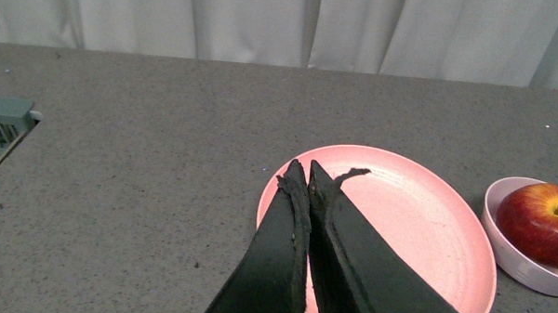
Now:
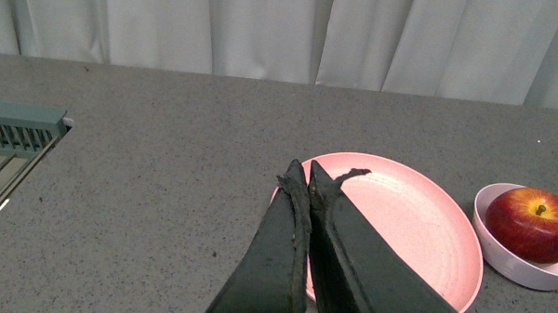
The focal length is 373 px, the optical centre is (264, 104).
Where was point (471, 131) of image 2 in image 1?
[476, 116]
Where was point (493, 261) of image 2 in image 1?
[505, 265]
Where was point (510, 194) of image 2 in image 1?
[525, 191]
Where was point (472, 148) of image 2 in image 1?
[477, 135]
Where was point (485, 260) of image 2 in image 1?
[498, 265]
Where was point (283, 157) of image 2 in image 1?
[273, 150]
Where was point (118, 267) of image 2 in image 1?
[87, 284]
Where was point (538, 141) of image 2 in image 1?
[547, 126]
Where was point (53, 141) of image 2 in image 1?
[20, 137]
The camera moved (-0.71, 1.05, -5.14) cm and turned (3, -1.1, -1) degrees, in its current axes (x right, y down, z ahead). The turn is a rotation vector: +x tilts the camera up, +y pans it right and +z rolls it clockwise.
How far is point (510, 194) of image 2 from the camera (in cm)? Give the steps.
Match in image 1: (525, 191)
Lens distortion: small
With the camera's turn undone = (525, 191) rotated by (-3, 1.1, 1) degrees = (538, 218)
Shift in x = 538 - 510 = 28 px
Pixels from centre = 538 - 264 = 274 px
Depth = (focal length × move right - pixels from centre × move ahead) / shift = (373 × (-0.71) - 274 × (-5.14)) / 28 = (-264.83 - (-1408.36)) / 28 = 1143.53 / 28 = 40.8 cm
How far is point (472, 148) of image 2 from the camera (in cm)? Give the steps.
Match in image 1: (477, 135)
Lens distortion: small
With the camera's turn undone = (477, 135) rotated by (-3, 1.1, 1) degrees = (487, 159)
Shift in x = 487 - 472 = 15 px
Pixels from centre = 487 - 264 = 223 px
Depth = (focal length × move right - pixels from centre × move ahead) / shift = (373 × (-0.71) - 223 × (-5.14)) / 15 = (-264.83 - (-1146.22)) / 15 = 881.39 / 15 = 58.8 cm
